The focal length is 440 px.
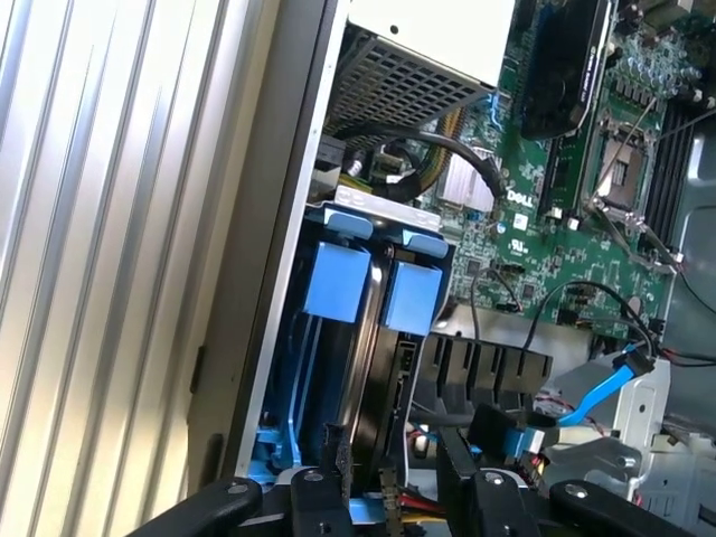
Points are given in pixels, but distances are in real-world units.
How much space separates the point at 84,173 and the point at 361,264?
20.7 cm

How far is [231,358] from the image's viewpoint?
0.17 meters

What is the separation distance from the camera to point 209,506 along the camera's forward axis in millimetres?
86

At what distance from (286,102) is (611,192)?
33.9 cm

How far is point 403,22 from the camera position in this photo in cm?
15.2

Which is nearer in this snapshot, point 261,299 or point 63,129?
point 261,299

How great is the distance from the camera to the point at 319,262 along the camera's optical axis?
0.514 feet

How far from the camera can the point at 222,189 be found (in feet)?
0.98

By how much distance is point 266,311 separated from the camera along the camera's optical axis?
139mm

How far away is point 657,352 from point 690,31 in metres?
0.30

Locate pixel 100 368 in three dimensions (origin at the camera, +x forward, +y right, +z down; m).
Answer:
(0.278, -0.164, 0.061)

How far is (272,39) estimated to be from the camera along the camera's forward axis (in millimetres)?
295

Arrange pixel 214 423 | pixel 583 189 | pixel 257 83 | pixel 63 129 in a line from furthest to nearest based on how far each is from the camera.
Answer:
1. pixel 583 189
2. pixel 257 83
3. pixel 63 129
4. pixel 214 423

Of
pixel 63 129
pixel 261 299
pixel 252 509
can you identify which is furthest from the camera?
pixel 63 129

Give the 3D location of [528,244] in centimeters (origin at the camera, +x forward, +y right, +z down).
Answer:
(36.5, 14.2, -2.4)

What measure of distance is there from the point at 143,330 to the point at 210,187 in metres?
0.10

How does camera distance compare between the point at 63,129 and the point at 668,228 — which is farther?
the point at 668,228

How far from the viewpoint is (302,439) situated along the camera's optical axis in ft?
0.62

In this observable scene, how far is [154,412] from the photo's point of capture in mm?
292

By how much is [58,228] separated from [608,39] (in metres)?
0.37

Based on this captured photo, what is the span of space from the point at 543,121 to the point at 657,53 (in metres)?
0.20

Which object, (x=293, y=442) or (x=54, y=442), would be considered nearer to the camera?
(x=293, y=442)

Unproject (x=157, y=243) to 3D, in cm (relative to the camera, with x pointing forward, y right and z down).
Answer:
(28.6, -13.0, -2.0)
